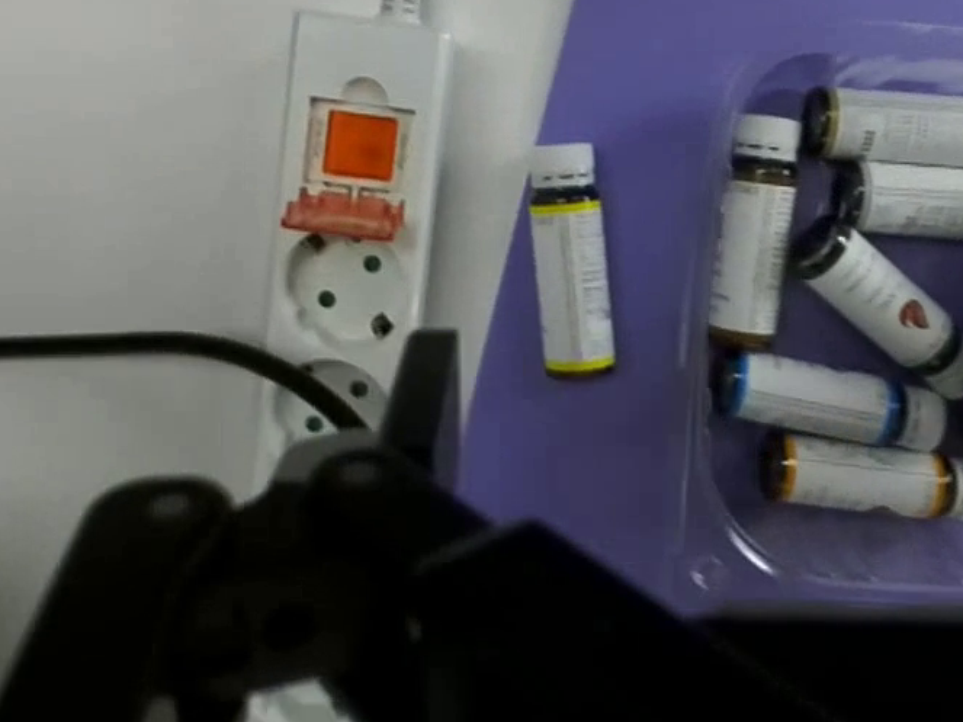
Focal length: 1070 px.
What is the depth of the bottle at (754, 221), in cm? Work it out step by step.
Actual span ≈ 7.7 cm
Opposite edges: (737, 346), (770, 116)
Apparent span = √((770 − 737)² + (346 − 116)²) = 232 px
Distance = focal length × actual span / apparent span = 1070 × 7.7 / 232 = 35.5 cm
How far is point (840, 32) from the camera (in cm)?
37.0
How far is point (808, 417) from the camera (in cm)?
36.2
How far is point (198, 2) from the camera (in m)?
0.36
